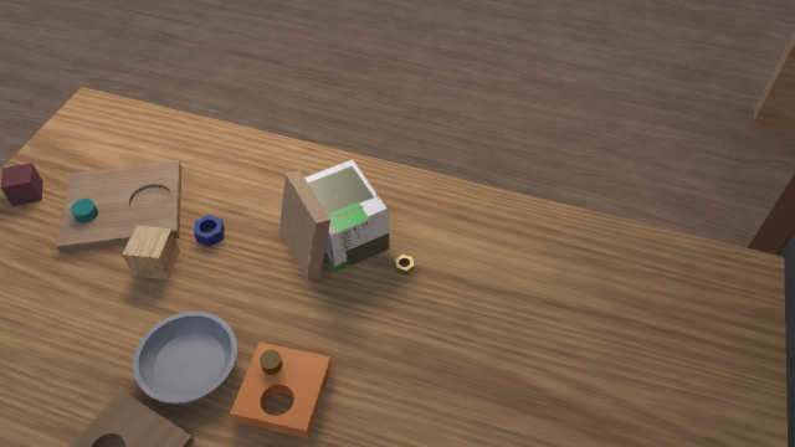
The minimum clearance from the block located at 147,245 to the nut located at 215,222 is 0.7 inches.
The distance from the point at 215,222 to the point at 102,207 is 4.5 inches.
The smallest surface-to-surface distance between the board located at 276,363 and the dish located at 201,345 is 0.5 inches.
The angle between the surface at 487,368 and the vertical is 90 deg.
